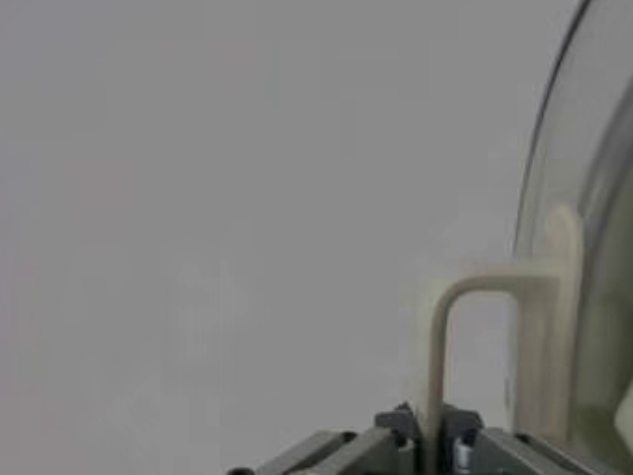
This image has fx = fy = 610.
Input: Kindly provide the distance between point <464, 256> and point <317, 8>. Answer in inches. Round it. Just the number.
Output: 9
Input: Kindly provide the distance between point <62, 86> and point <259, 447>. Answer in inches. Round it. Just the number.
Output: 14
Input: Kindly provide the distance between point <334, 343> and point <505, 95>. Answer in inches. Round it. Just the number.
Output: 10
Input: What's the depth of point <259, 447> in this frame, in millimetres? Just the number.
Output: 551
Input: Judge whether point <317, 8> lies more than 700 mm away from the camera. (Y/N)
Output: N
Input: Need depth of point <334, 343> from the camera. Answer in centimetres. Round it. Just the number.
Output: 53
